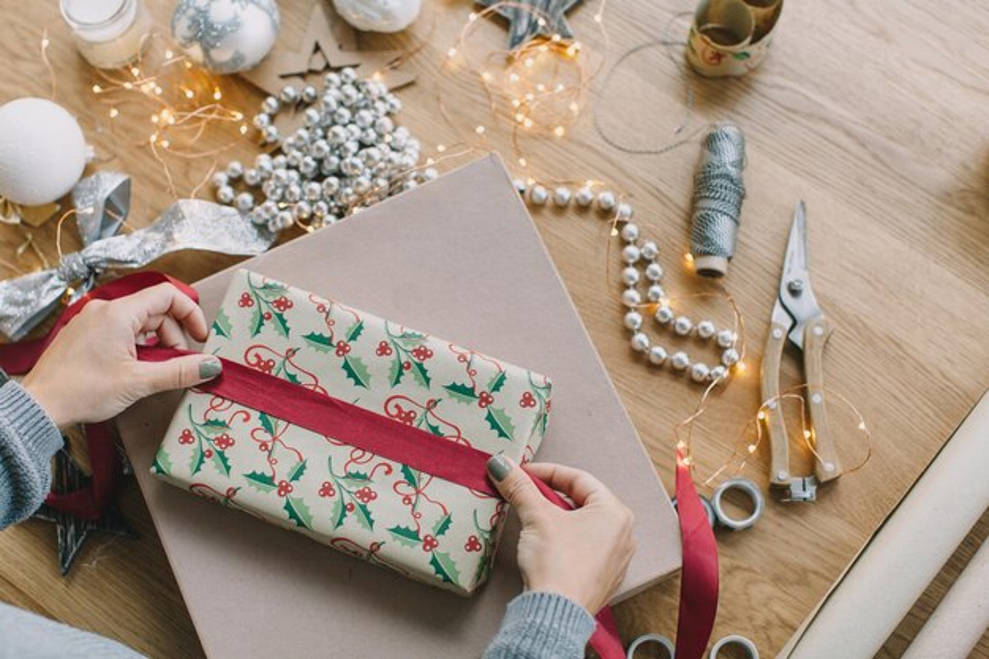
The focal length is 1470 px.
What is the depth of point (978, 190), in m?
1.049
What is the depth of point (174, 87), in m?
1.084
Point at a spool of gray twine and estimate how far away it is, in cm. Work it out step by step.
Position in the image: (718, 199)
Edges: (708, 275), (727, 122)
Size in pixels = √((727 − 708)² + (275 − 122)²) = 154 px
Actual size ≈ 10.7 cm
Depth = focal length × actual size / size in pixels = 1470 × 10.7 / 154 = 102.1 cm
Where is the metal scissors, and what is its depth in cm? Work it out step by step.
Position in the image: (809, 343)
Edges: (797, 204), (800, 498)
Size in pixels = √((800 − 797)² + (498 − 204)²) = 294 px
Actual size ≈ 20.2 cm
Depth = focal length × actual size / size in pixels = 1470 × 20.2 / 294 = 101.0 cm
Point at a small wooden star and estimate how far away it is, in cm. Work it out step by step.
Position in the image: (73, 523)
Edges: (57, 452), (78, 555)
Size in pixels = √((78 − 57)² + (555 − 452)²) = 105 px
Actual size ≈ 7.1 cm
Depth = focal length × actual size / size in pixels = 1470 × 7.1 / 105 = 99.4 cm
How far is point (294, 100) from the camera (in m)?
1.068
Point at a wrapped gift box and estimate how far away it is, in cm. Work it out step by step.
Position in the image: (335, 466)
Edges: (193, 391), (525, 460)
Size in pixels = √((525 − 193)² + (460 − 391)²) = 339 px
Actual size ≈ 21.1 cm
Depth = focal length × actual size / size in pixels = 1470 × 21.1 / 339 = 91.5 cm
